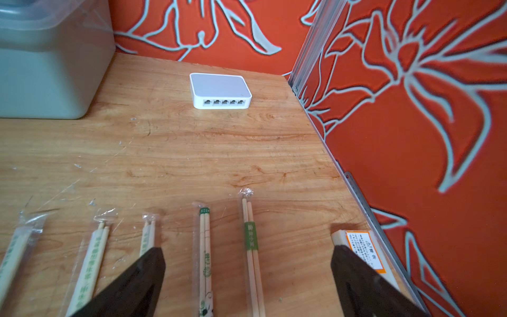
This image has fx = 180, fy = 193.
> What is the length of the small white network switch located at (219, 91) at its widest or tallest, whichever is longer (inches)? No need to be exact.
around 4 inches
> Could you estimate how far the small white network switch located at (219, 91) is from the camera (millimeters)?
around 310 millimeters
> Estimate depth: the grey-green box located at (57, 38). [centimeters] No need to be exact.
around 17 centimeters
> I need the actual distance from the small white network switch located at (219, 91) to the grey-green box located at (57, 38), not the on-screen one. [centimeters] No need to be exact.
around 19 centimeters
